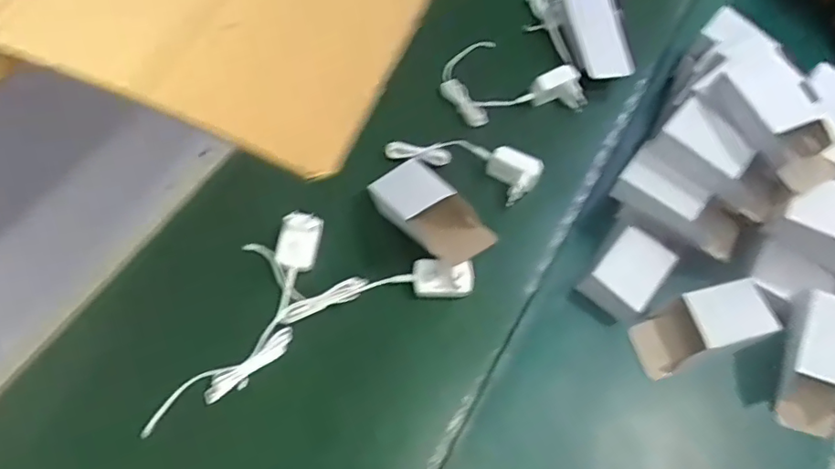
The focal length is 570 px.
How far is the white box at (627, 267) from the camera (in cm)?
64.7
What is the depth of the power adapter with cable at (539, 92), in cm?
79.1
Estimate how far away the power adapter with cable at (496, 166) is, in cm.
71.0
